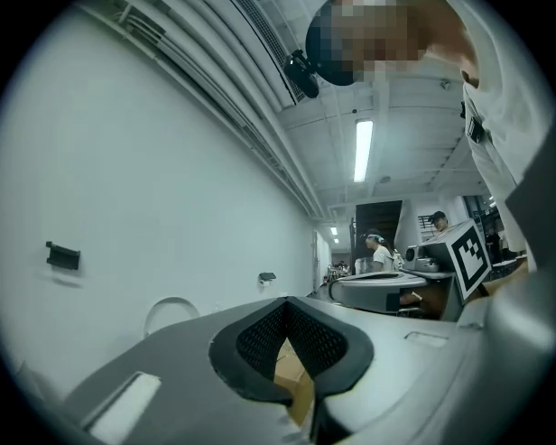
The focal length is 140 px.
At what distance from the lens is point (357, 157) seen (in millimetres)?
1613

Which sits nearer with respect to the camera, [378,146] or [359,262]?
[378,146]

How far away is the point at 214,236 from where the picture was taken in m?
1.084

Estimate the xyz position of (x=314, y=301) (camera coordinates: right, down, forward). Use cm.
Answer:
(2.8, 6.1, 9.4)

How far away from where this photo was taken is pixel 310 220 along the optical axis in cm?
414.2

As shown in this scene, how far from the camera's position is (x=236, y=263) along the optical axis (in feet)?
4.209

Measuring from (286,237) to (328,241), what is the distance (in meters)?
3.153

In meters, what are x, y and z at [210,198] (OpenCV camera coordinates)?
(-0.577, -0.211, 1.095)

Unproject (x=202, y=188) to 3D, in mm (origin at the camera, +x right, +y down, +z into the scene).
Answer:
(-619, -284, 1025)

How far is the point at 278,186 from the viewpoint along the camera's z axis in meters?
2.371

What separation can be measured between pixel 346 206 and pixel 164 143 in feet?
12.258

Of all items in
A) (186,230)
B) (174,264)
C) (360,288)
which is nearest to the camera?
(360,288)

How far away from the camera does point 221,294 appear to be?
1.048 m

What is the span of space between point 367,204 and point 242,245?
11.544 ft

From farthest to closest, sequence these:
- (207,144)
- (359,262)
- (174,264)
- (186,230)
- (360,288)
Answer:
(359,262), (207,144), (186,230), (174,264), (360,288)

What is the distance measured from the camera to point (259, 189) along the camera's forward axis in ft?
5.958

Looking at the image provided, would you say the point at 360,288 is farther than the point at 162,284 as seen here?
No

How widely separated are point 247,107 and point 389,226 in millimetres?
4401

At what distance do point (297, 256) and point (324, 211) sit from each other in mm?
1620

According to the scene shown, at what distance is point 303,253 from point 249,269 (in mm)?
2101

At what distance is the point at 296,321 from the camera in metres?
0.085

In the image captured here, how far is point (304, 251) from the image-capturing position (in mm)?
3353

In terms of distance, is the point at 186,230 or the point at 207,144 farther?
the point at 207,144
